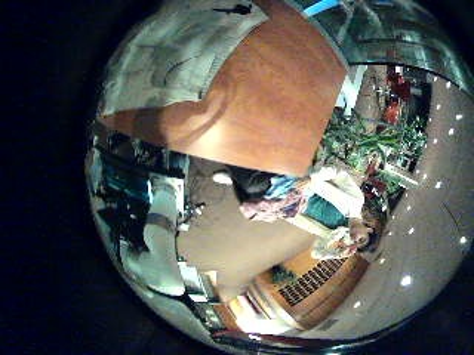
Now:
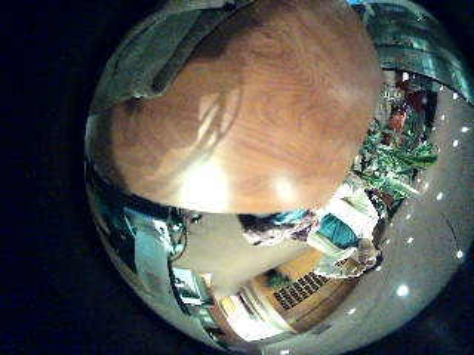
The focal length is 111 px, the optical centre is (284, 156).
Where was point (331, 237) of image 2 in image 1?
[319, 217]
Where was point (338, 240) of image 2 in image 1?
[327, 220]
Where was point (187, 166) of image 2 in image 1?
[207, 132]
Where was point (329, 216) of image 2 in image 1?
[315, 197]
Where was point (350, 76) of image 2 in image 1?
[300, 79]
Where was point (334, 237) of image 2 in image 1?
[322, 217]
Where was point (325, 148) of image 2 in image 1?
[285, 127]
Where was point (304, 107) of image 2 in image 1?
[265, 103]
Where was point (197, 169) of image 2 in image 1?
[212, 134]
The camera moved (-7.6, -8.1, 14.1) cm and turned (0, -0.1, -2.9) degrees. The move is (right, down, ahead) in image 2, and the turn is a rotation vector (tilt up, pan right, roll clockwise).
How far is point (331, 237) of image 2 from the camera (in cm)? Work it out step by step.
Same point in image 1: (319, 217)
Lens distortion: too large to triangulate
Estimated depth ≈ 66.6 cm
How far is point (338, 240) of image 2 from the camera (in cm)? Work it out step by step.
Same point in image 1: (327, 220)
Lens distortion: too large to triangulate
Estimated depth ≈ 62.8 cm
